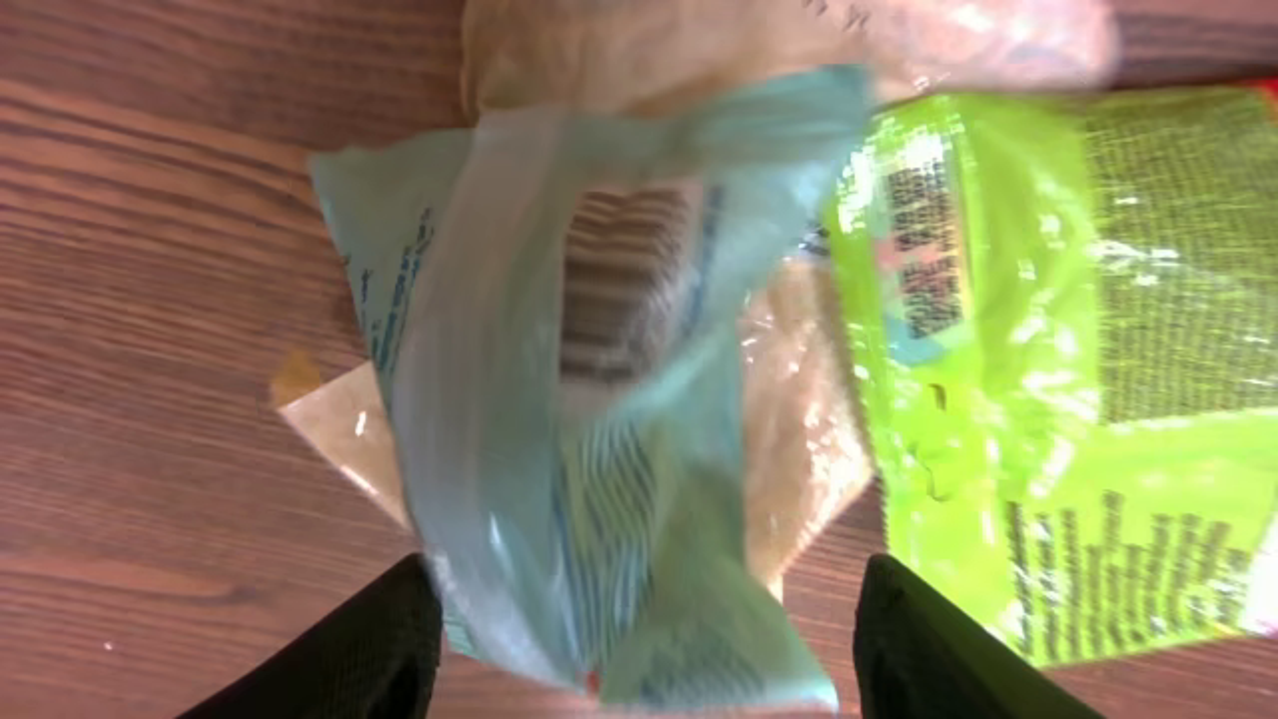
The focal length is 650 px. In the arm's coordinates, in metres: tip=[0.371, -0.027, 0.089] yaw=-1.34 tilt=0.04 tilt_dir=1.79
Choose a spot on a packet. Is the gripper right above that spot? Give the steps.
Packet: pixel (1053, 222)
Where the gripper would land: (652, 339)
Offset right in the image ≈ 0.067 m
Offset up in the image ≈ 0.047 m
Image right, in the arm's axes = (cos(yaw), sin(yaw)) = (cos(-1.34), sin(-1.34)) = (0.229, -0.973)
Image up, in the arm's axes = (-sin(yaw), cos(yaw)) = (0.973, 0.229)
Move = offset right × image right + offset up × image up = 0.067 × (0.229, -0.973) + 0.047 × (0.973, 0.229) = (0.061, -0.054) m
New position = tip + move = (0.371, -0.027) + (0.061, -0.054) = (0.432, -0.081) m
Length of the move = √(0.061² + (-0.054)²) = 0.081 m
Lined up (within 0.02 m)? 0.081 ≥ 0.02, so no
